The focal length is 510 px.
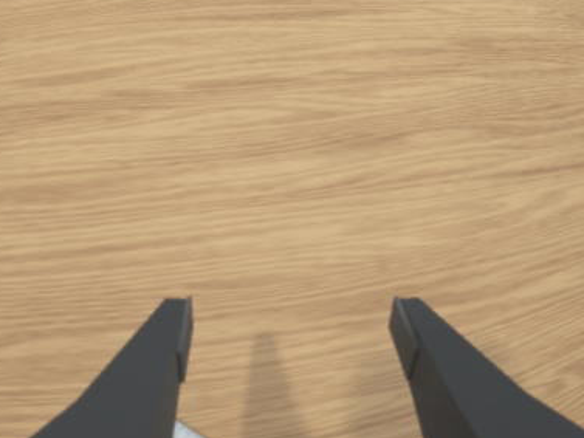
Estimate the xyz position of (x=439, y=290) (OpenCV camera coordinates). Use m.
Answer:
(0.071, 0.035, 0.238)

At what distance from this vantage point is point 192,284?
0.724ft

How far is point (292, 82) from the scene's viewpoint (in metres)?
0.265

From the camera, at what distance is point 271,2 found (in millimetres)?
283

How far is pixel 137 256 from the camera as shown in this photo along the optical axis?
0.221m

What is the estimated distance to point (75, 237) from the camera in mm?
218

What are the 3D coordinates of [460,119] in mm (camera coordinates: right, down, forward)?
(96, -54, 275)

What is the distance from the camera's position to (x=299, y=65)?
0.886 ft

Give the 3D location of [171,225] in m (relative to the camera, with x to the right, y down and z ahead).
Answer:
(-0.055, 0.003, 0.228)

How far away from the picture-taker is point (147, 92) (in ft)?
0.819

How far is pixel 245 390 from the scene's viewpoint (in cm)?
20.9

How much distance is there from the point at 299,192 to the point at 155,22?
0.422ft

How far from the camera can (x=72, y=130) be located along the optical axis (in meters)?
0.235

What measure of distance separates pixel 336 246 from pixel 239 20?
0.141 metres
